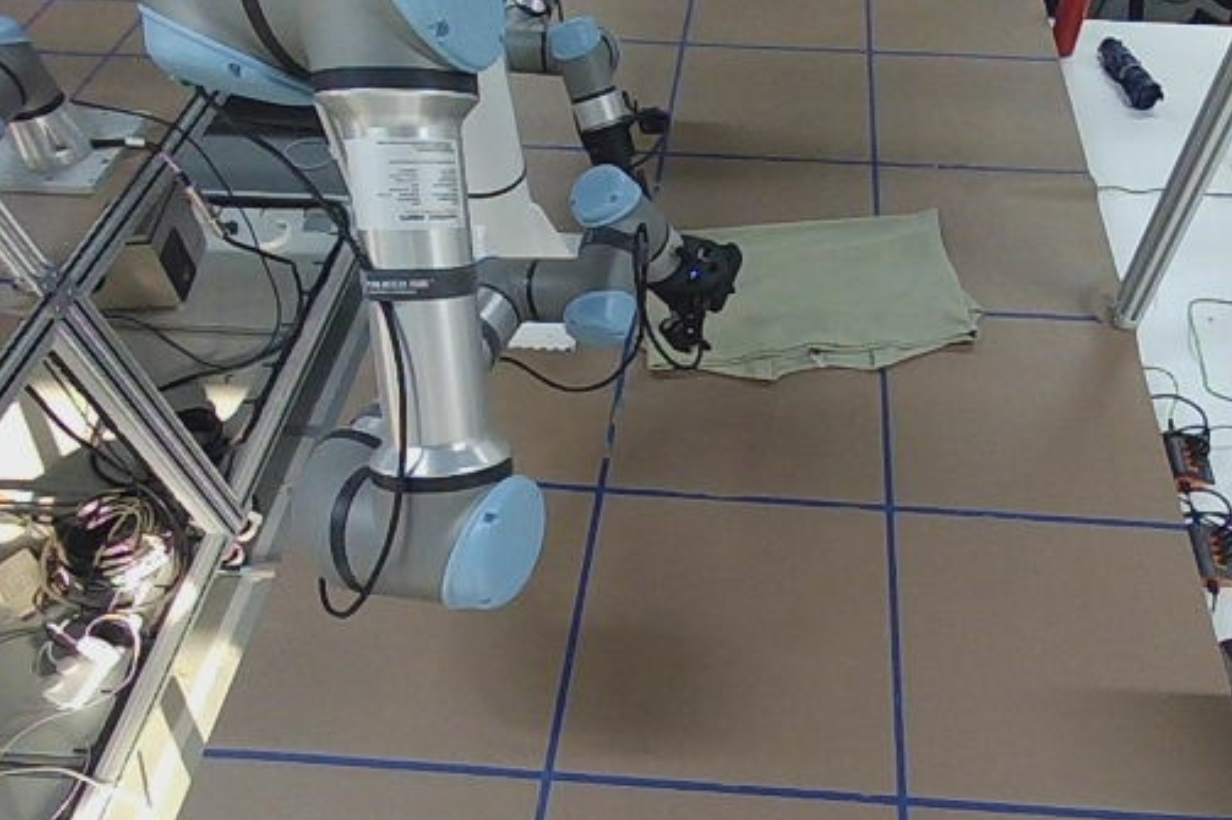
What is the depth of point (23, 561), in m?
1.997
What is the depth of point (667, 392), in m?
1.355
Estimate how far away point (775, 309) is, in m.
1.449
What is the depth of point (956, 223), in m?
1.586
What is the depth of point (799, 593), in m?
1.157
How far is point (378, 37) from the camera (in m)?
0.602
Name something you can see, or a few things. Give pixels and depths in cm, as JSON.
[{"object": "dark folded umbrella", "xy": [1125, 72], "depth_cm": 202.1}]
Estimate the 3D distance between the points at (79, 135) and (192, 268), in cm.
87.5
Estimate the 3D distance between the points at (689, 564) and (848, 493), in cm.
24.8
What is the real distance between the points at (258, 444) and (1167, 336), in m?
2.030
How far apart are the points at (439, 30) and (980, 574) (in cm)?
87.6
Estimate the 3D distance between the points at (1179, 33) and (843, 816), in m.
2.140
